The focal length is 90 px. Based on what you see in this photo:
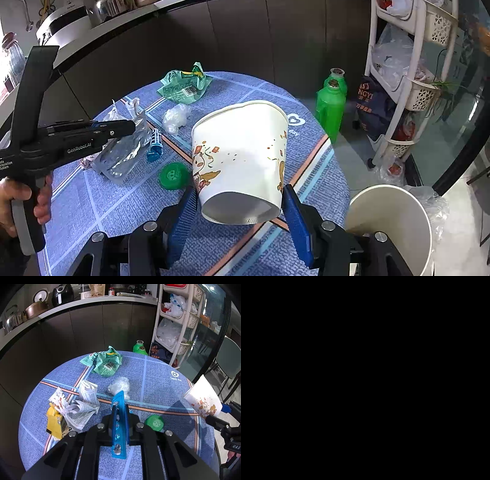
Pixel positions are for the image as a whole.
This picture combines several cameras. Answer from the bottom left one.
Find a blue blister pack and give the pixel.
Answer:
(119, 424)

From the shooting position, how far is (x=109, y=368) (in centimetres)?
24.9

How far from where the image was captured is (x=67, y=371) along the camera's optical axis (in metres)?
0.255

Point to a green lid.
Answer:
[154,423]

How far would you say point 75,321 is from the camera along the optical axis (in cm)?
64.4

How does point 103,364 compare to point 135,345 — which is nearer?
point 103,364

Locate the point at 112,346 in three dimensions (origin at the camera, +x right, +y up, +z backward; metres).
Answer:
(-0.100, 0.444, -1.026)

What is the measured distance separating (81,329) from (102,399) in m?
0.849

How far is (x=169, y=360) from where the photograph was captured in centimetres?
79.3

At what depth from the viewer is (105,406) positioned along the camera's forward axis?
0.194 metres

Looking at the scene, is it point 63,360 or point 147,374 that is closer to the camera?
point 147,374

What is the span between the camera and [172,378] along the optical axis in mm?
244

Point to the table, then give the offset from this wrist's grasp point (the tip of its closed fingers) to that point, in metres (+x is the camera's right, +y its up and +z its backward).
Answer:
(158, 377), offset (0.107, 0.053, -0.117)

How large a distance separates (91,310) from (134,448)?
38.48 inches

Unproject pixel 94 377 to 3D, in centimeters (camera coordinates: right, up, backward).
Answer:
(-7.2, 1.8, -24.3)

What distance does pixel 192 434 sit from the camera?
14.2cm

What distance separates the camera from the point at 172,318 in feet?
1.721

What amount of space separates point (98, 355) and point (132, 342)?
98.9 centimetres

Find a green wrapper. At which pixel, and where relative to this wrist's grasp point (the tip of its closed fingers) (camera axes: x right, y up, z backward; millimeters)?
(105, 363), offset (-40, 90, -111)

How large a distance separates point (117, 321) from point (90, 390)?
91.6 cm

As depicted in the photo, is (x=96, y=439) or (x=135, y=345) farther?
(x=135, y=345)
